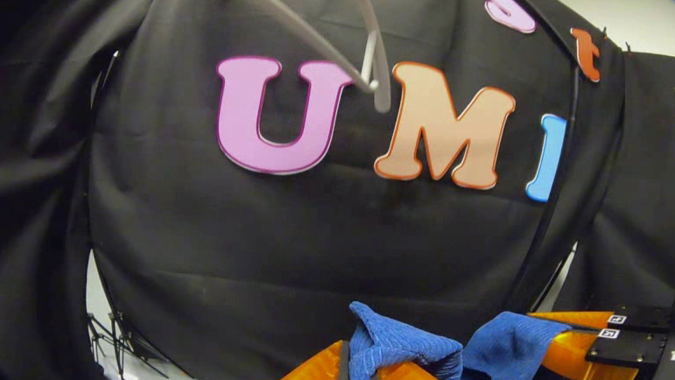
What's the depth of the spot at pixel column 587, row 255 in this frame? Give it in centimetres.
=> around 61.4 cm
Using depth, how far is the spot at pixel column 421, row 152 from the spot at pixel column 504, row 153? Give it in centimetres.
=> around 23.3 cm
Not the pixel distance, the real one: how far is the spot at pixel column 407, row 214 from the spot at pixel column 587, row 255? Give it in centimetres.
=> around 66.7 cm
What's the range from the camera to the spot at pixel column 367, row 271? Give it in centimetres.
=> around 63.3 cm
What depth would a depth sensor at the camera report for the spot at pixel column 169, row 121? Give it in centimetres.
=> around 54.2 cm
